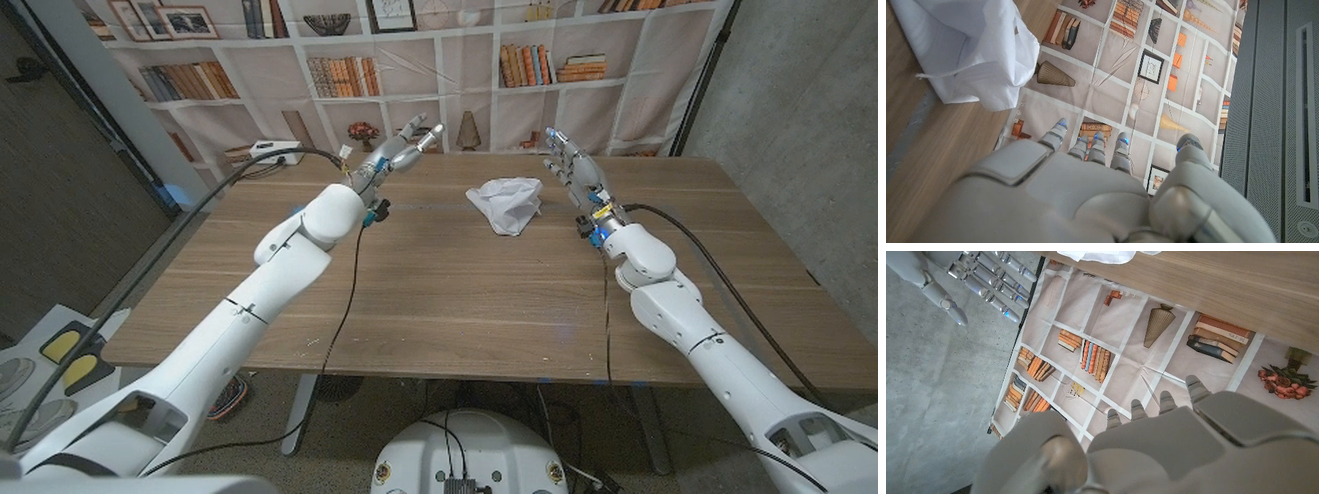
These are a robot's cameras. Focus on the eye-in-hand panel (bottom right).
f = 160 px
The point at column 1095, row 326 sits 616 mm from the camera.
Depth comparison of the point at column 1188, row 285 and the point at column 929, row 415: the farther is the point at column 929, row 415.
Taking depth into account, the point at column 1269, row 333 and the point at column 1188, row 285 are 214 mm apart.
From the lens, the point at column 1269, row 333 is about 373 mm away.
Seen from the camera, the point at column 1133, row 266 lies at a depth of 433 mm.
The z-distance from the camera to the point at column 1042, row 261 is 831 mm.
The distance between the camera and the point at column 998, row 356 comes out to 929 mm.
